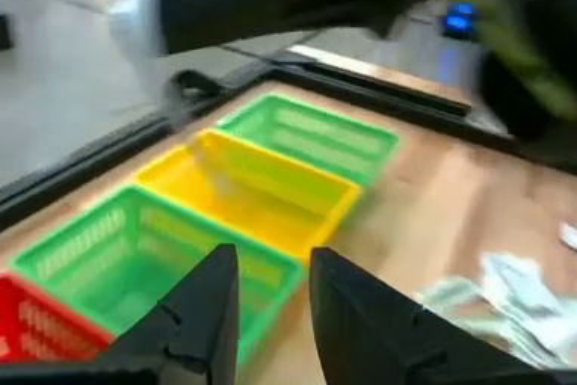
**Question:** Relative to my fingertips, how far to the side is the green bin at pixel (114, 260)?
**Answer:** Left: 10.1 cm.

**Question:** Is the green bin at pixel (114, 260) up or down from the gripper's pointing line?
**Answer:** Down.

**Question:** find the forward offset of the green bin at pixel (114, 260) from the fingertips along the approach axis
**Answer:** About 22.9 cm.

